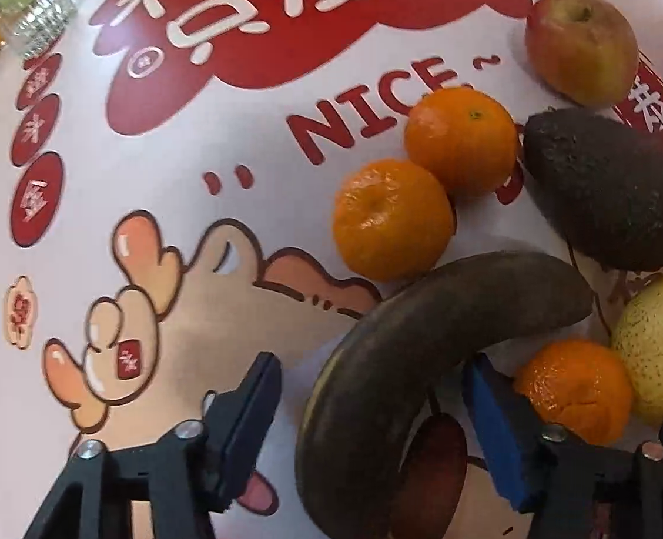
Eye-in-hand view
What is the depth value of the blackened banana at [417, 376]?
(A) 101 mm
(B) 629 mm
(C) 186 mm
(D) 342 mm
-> A
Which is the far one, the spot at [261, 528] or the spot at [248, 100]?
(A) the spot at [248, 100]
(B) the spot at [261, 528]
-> A
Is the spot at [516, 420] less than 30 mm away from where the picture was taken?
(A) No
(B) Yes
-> A
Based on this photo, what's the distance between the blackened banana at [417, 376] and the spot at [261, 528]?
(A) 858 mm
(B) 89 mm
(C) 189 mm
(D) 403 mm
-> B
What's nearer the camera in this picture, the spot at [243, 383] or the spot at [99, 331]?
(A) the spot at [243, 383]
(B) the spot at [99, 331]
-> A
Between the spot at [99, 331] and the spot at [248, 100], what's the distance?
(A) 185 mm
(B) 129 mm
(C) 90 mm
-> B
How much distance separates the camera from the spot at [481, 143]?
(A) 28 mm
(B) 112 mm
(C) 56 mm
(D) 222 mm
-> B
